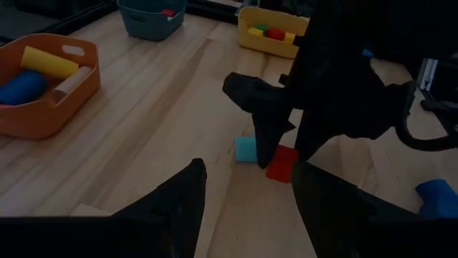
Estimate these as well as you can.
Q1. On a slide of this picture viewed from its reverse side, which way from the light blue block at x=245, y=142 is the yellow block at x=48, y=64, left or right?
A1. right

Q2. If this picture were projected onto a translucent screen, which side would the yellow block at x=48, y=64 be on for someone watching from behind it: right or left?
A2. right

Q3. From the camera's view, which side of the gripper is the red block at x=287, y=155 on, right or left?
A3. right

